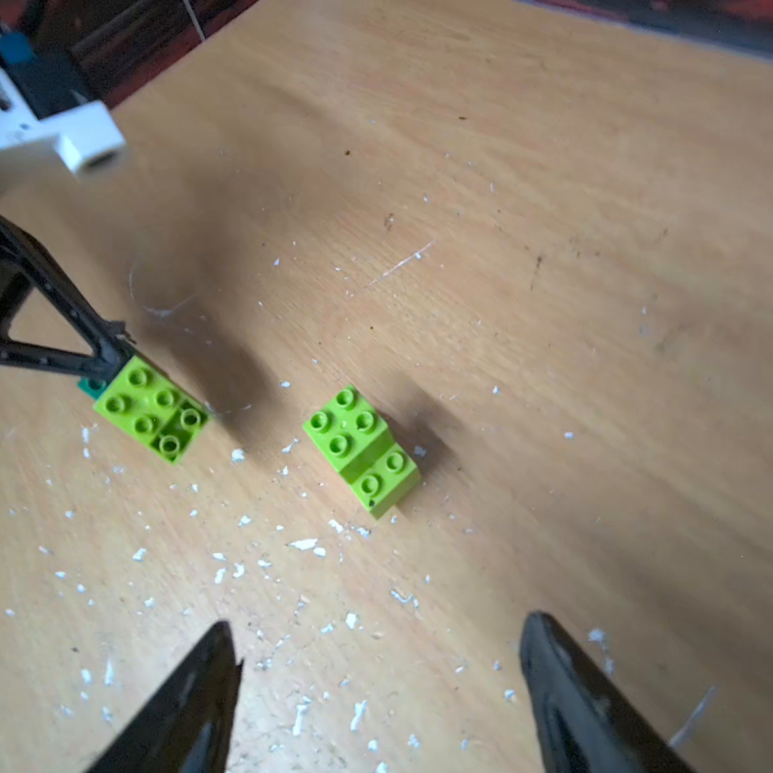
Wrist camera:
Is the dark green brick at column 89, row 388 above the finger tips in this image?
Yes
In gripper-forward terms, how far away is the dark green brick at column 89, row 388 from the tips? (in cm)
Roughly 14.0cm
